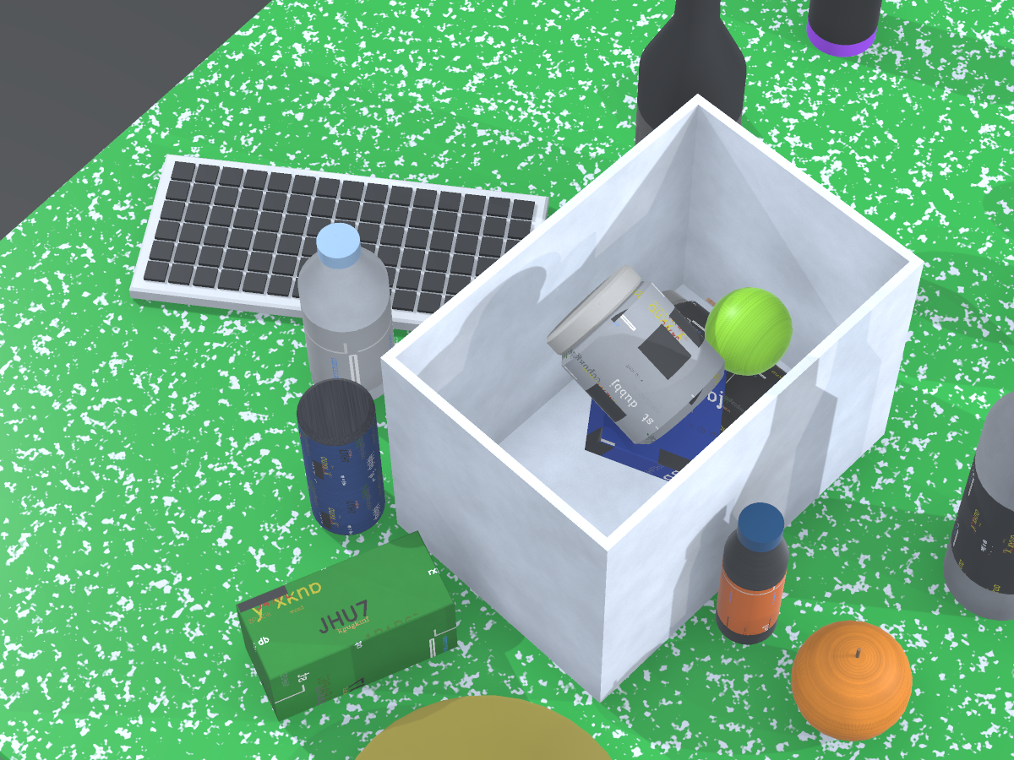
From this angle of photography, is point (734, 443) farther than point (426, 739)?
No

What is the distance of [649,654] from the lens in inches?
66.88

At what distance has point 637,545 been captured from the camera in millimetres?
1533

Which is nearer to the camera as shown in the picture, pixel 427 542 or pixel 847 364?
pixel 847 364

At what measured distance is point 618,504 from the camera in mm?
1763

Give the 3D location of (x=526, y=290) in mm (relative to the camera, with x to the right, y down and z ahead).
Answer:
(13, -61, 1660)

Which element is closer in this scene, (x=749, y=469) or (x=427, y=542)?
(x=749, y=469)

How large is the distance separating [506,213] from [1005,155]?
0.396m

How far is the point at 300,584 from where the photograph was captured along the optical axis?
1.659m

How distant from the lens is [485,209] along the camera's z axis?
1.889 metres

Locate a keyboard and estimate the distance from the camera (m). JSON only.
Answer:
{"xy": [278, 219], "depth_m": 1.883}

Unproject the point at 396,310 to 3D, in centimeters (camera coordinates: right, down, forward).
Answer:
(-8.2, -5.2, 184.1)

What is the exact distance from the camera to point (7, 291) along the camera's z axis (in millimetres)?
1871

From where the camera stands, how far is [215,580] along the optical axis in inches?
68.42

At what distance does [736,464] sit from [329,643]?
0.972 ft

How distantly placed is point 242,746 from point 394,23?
642mm

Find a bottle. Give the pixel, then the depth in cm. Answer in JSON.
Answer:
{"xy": [346, 309], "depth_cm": 171.3}

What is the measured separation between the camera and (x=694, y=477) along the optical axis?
1533mm

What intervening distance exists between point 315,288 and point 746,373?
0.304 metres
